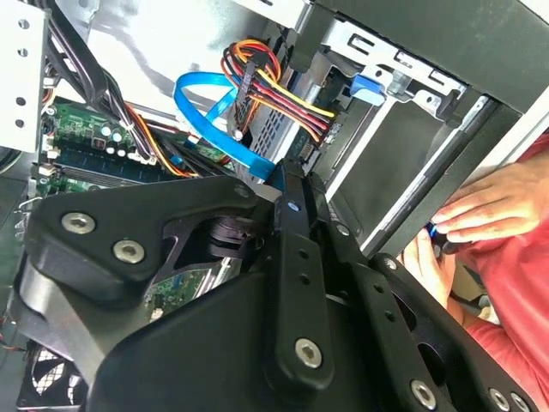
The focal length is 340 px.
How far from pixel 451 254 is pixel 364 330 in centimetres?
45.2

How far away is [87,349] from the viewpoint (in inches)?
2.43

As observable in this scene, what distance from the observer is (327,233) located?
0.12 m

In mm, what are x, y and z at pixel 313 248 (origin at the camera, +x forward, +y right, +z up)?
(95, 11, -12)

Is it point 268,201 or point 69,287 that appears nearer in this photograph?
point 69,287

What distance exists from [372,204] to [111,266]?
22.4cm

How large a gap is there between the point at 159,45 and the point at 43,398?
1.082 feet

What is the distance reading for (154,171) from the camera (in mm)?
319

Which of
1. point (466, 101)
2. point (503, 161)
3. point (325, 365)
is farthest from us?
point (503, 161)

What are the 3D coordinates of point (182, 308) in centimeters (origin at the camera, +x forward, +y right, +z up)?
(6.9, -1.8, -2.1)

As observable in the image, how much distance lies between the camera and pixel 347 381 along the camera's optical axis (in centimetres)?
6.9

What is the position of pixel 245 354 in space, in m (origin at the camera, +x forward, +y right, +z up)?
(0.065, -0.005, -0.029)

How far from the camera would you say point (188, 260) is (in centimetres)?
10.2

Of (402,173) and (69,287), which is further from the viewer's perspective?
(402,173)

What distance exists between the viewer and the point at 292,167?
0.15 m

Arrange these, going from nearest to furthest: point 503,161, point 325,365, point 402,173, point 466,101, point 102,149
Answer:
point 325,365 → point 466,101 → point 402,173 → point 102,149 → point 503,161

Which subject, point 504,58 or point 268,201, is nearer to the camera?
point 268,201

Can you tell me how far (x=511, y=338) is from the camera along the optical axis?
661mm

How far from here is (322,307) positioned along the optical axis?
7.5 centimetres

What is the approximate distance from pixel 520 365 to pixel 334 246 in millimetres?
750

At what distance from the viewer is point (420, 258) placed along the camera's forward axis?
47.5 centimetres

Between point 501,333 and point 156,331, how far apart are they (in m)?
0.82
